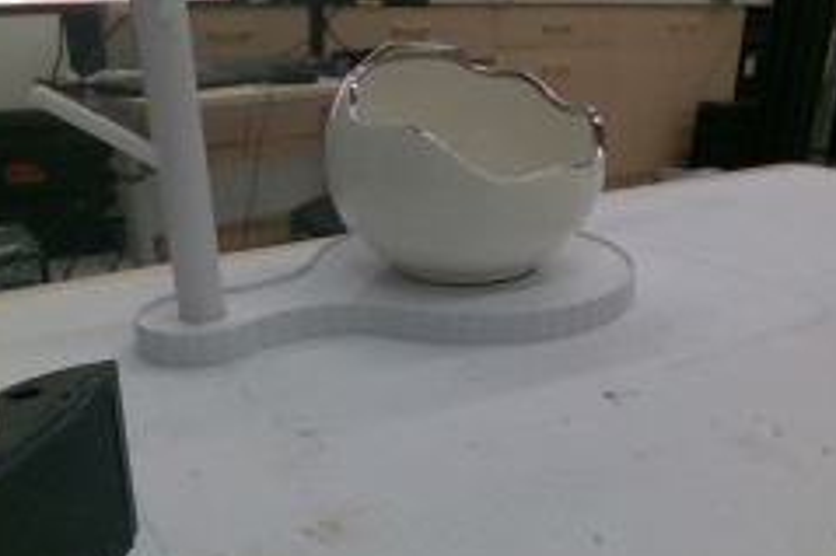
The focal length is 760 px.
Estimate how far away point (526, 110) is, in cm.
40.3
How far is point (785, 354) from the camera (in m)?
0.324
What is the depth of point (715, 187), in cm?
63.6
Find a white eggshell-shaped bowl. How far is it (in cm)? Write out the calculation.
Position in the image: (494, 204)
Opposite edges: (330, 124), (582, 217)
Size in the image = sqrt((582 - 330)^2 + (217 - 124)^2) = 269 px
Real size: about 12.3 cm
Distance from the camera = focal length * real size / size in the image = 760 * 12.3 / 269 = 34.8 cm
